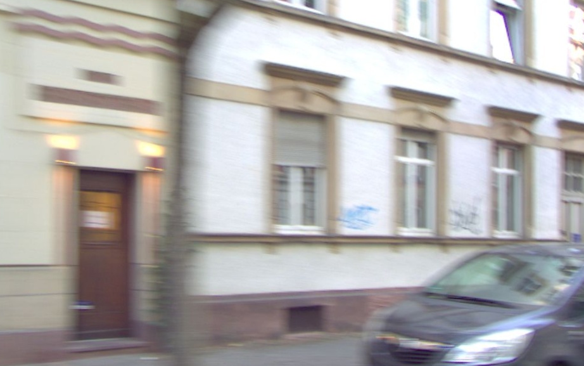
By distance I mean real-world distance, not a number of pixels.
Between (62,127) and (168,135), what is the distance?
3933 millimetres

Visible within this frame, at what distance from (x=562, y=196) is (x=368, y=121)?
6.32 metres

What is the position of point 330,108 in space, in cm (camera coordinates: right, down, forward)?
(59, -115, 1040)

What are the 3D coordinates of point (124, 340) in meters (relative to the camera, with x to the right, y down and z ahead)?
(-2.22, 2.01, 7.97)

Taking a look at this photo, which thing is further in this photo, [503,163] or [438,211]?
[503,163]

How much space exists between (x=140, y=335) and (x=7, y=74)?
3610mm

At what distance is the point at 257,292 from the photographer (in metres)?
9.26

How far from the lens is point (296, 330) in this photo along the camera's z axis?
31.6 feet

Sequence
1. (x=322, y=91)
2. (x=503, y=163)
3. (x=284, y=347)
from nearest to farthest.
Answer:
(x=284, y=347)
(x=322, y=91)
(x=503, y=163)

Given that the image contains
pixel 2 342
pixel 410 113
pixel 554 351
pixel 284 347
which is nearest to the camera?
pixel 554 351

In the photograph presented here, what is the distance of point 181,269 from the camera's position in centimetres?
431

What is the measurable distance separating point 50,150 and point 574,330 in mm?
5926

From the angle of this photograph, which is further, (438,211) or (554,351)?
(438,211)

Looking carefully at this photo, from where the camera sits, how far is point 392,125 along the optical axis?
1162cm

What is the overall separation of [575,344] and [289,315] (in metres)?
4.75

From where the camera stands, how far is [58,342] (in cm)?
730

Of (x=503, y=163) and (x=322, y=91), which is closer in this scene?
(x=322, y=91)

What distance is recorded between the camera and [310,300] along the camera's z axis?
388 inches

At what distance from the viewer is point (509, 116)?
13523 mm

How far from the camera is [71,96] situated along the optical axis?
304 inches

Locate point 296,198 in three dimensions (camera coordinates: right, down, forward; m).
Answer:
(0.04, 0.26, 10.72)

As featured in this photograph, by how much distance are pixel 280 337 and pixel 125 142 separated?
366 centimetres

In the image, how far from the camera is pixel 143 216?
8.23 m
